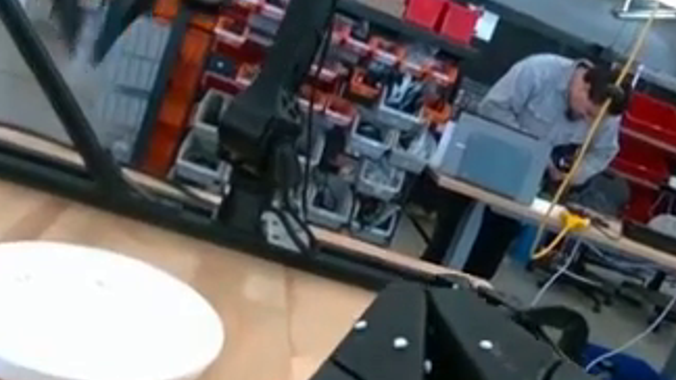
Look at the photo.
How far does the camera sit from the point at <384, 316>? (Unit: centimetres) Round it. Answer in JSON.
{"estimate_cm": 9}
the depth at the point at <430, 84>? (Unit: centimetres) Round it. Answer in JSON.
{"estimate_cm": 229}
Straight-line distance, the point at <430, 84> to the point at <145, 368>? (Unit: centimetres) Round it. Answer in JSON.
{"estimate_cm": 196}
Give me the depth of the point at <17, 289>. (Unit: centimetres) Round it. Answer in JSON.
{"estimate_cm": 49}
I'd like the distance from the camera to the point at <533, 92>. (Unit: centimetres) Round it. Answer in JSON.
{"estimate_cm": 235}
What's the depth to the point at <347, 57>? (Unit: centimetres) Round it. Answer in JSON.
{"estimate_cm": 224}
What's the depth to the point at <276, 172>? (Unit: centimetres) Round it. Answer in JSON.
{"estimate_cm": 75}
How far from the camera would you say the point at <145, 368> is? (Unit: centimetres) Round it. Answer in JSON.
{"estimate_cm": 44}
